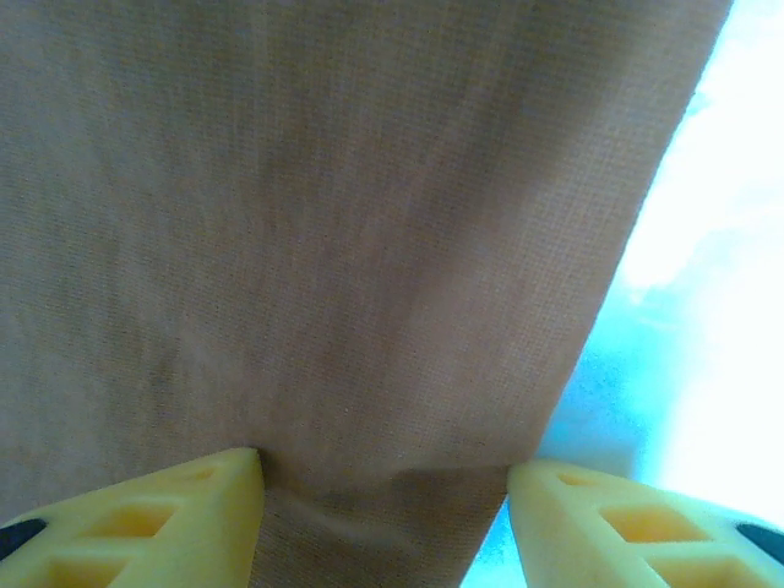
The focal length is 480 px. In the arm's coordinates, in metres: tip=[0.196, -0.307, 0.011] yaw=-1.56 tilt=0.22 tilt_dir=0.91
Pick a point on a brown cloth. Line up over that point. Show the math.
Brown cloth: at (314, 233)
Where the gripper would land: (388, 473)
Offset right in the image ≈ -0.012 m
Offset up in the image ≈ 0.047 m
Image right, in the arm's axes = (cos(yaw), sin(yaw)) = (cos(-1.56), sin(-1.56)) = (0.011, -1.000)
Image up, in the arm's axes = (-sin(yaw), cos(yaw)) = (1.000, 0.011)
Move = offset right * image right + offset up * image up = -0.012 * (0.011, -1.000) + 0.047 * (1.000, 0.011) = (0.047, 0.013) m
Goal = tip + move = (0.196, -0.307) + (0.047, 0.013) = (0.243, -0.294) m
Distance to move = sqrt(0.047^2 + 0.013^2) = 0.049 m
Lined up to begin with (within 0.02 m)? 0.049 >= 0.02, so no
